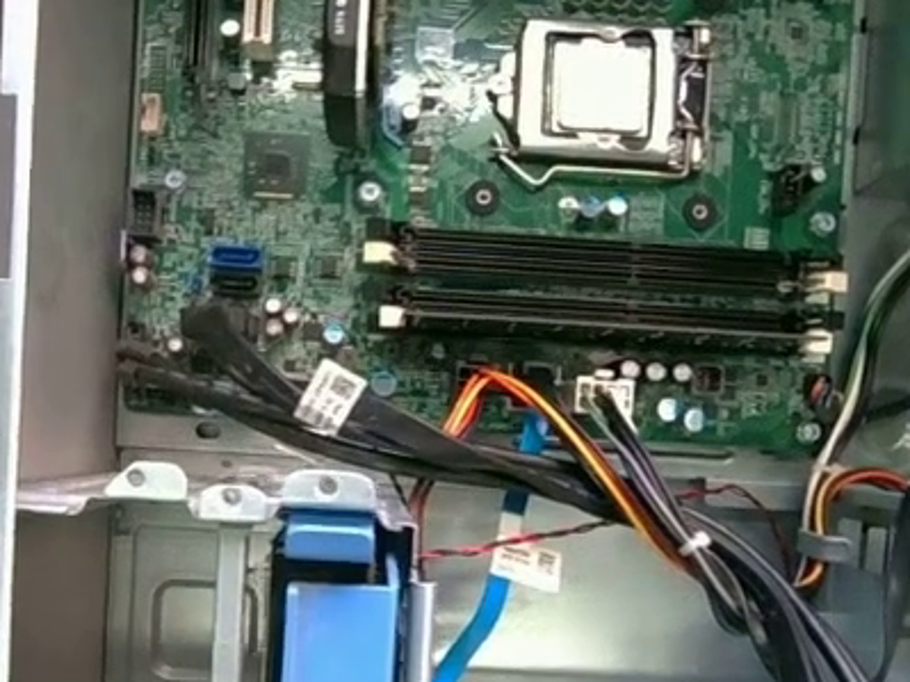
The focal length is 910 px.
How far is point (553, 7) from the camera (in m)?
0.30
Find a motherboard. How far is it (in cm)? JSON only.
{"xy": [559, 144], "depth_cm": 30.3}
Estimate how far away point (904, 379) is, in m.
0.32
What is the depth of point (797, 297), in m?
0.30
